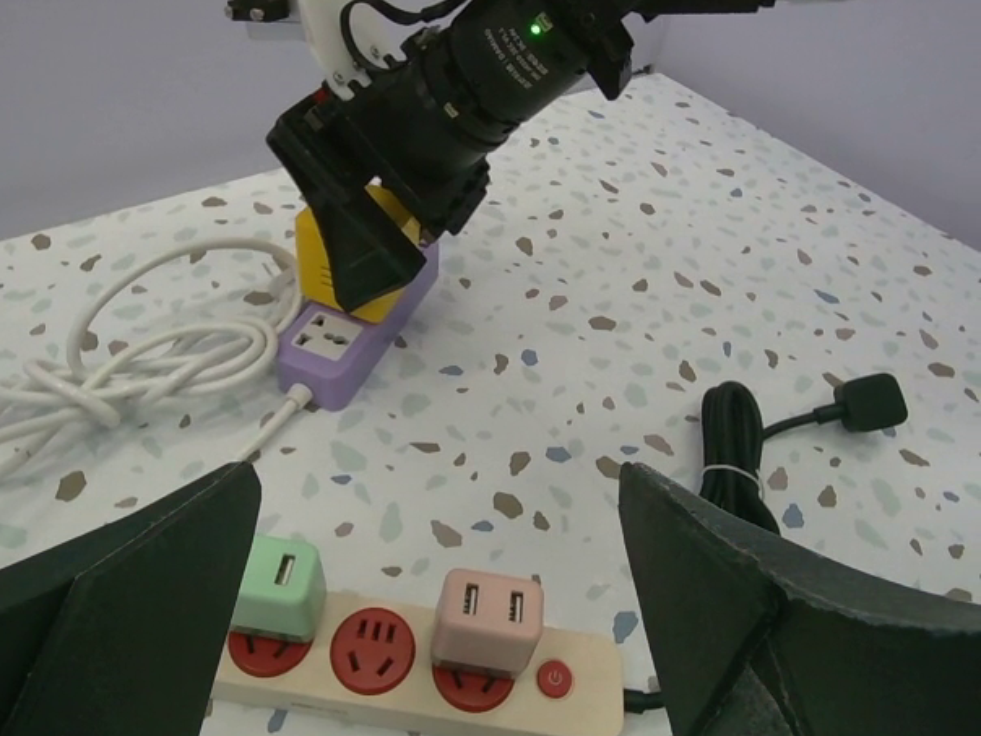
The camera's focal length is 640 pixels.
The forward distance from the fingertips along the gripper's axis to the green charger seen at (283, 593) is 0.015 m.
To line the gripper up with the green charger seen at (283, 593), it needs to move 0.062 m to the left.
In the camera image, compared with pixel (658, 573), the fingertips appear higher.
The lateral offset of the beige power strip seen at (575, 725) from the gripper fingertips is 0.052 m to the right.
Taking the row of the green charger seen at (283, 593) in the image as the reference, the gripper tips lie above it.
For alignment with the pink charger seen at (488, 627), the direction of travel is right.
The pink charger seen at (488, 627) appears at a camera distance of 0.238 m.
